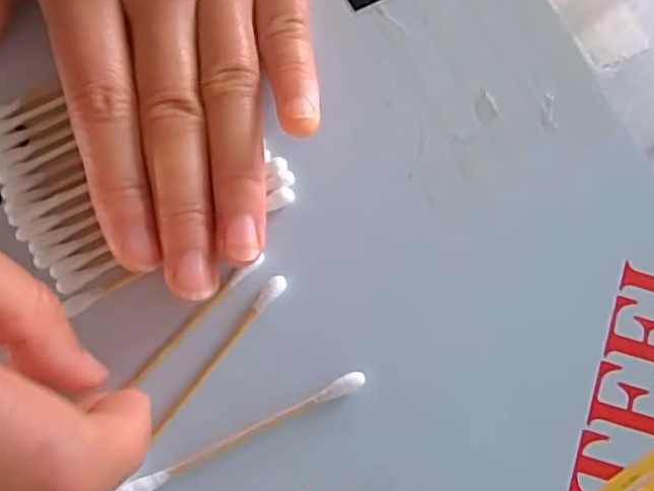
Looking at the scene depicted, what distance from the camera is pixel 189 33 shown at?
0.184m

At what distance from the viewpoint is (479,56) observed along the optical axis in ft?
0.662

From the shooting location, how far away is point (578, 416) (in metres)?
0.175

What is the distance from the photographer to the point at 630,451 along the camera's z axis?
0.173 meters

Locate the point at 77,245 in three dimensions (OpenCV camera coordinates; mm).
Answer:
(-70, 0, 189)

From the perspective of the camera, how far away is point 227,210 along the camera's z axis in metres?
0.178

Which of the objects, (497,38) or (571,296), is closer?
(571,296)

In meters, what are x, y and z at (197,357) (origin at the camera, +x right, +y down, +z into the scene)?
(-0.035, 0.031, 0.181)

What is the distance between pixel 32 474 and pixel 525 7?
18.6 cm

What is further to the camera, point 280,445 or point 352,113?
point 352,113

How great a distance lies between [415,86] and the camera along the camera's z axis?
200 millimetres

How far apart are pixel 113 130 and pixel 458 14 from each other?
110 millimetres

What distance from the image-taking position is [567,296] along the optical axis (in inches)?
7.22

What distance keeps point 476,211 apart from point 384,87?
4.8 centimetres

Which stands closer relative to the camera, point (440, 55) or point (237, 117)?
point (237, 117)

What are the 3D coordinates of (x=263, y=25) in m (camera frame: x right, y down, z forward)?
(-0.017, -0.062, 0.188)

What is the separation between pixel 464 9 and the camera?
20.5 cm

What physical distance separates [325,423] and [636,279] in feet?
0.324

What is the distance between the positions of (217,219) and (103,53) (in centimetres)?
5.3

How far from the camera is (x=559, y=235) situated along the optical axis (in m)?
0.189

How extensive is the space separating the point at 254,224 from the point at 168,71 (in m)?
0.047
